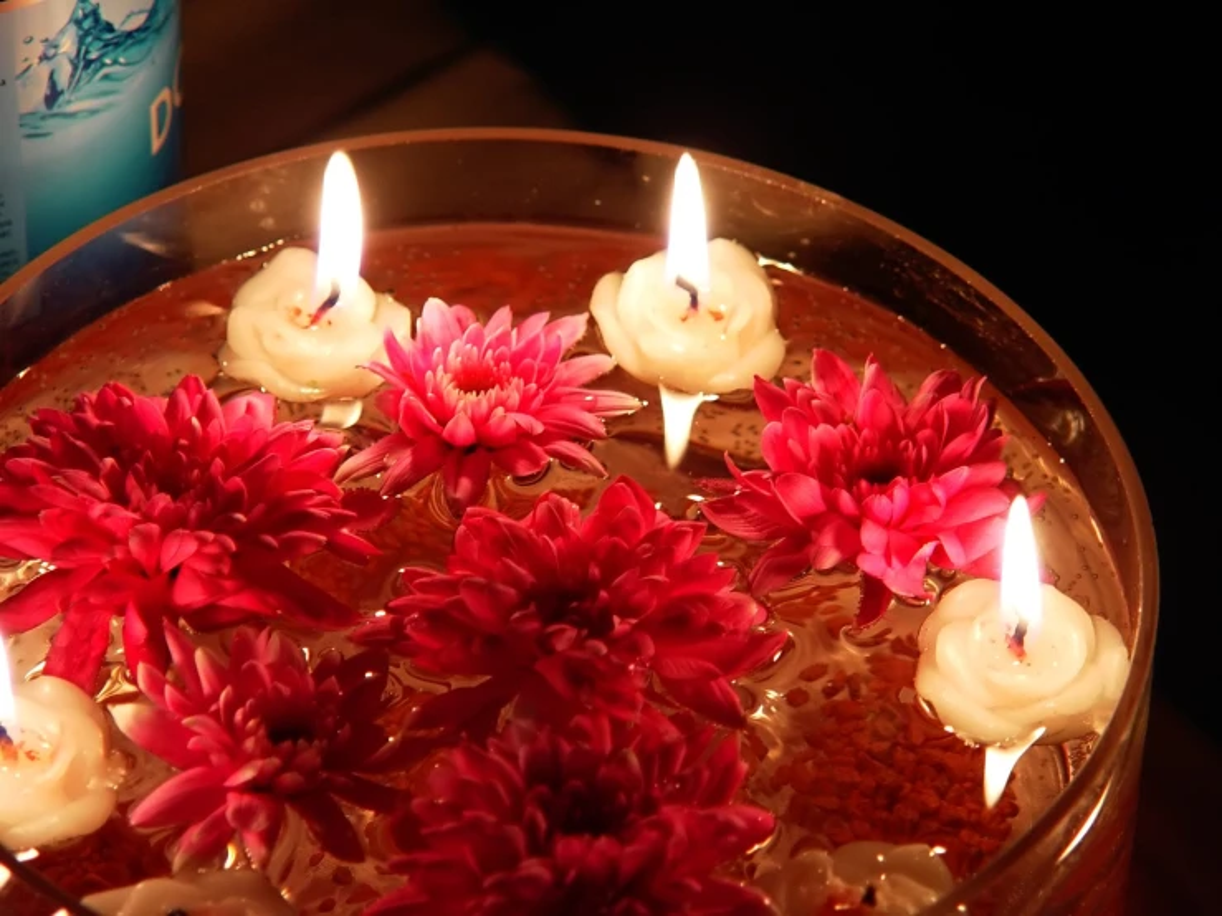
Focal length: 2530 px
What is the longest measurement of the floating flower located at (576, 614), in centimeters?

approximately 8.0cm

